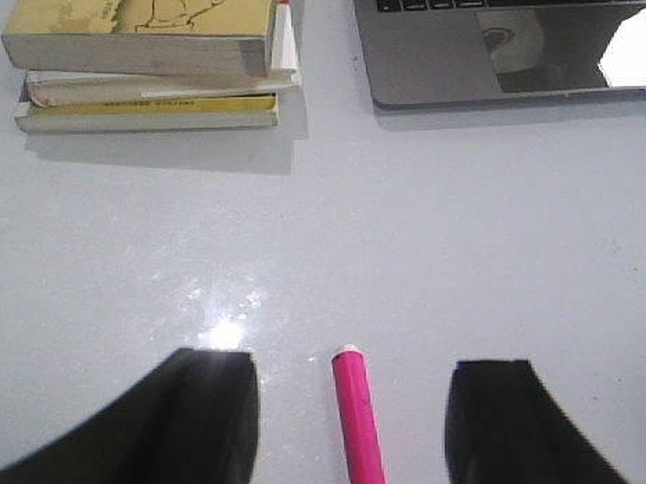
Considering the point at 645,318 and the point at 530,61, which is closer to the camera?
the point at 645,318

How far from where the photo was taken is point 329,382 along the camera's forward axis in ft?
1.084

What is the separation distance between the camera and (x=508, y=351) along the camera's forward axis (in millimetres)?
339

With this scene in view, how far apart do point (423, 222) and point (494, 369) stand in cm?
28.0

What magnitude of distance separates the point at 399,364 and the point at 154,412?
0.824 ft

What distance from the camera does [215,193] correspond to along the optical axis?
398 millimetres

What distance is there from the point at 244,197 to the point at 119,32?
11.1cm

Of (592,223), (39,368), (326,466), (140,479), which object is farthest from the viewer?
(592,223)

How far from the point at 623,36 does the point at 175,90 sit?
30.7 cm

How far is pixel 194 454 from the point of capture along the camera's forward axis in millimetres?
91

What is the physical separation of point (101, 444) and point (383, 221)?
31.0cm

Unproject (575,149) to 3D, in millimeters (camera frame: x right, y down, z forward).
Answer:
(158, -58, 419)

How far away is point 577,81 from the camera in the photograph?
0.442m

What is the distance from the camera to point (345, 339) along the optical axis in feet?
1.128

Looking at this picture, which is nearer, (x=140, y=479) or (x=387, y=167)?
(x=140, y=479)

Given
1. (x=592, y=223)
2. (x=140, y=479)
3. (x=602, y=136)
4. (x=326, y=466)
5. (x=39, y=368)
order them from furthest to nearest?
(x=602, y=136) → (x=592, y=223) → (x=39, y=368) → (x=326, y=466) → (x=140, y=479)

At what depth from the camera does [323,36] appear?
48.2 cm

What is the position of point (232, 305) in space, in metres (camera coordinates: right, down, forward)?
(-0.047, 0.033, 0.355)

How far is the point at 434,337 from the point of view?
344mm

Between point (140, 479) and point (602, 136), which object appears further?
point (602, 136)

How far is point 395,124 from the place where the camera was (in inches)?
17.01

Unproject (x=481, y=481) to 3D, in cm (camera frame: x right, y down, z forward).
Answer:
(2.0, 3.0, 8.5)

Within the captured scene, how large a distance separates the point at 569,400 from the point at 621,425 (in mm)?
26
